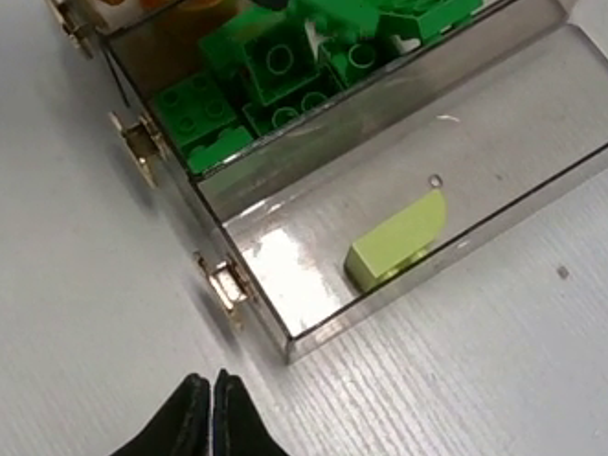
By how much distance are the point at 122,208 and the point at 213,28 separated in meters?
0.098

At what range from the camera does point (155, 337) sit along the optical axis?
13.32 inches

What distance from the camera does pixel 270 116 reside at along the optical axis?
0.354 m

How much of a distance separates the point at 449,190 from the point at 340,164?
0.180 ft

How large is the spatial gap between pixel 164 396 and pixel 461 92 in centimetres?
21.5

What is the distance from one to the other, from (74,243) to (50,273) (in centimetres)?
1.9

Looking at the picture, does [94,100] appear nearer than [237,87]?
No

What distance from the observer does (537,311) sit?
34.8 cm

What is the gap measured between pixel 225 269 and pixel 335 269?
0.213 feet

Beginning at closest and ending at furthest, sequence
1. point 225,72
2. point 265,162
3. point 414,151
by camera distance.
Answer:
point 265,162, point 225,72, point 414,151

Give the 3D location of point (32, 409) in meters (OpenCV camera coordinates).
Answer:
(-0.129, 0.085, 0.324)

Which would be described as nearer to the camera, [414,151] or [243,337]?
[243,337]

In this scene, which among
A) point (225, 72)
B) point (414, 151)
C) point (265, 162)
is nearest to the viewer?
point (265, 162)

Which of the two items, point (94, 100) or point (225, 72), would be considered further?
point (94, 100)

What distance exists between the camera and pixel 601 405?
0.333 metres

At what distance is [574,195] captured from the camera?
0.368m

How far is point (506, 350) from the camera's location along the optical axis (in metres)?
0.341

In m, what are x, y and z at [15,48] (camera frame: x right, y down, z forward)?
(-0.157, -0.097, 0.390)

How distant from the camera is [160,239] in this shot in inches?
13.98

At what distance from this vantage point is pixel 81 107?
1.244 feet

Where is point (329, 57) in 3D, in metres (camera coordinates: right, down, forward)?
(0.011, -0.078, 0.345)

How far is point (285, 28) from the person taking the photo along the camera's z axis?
0.335 meters

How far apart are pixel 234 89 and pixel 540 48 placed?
0.163 metres
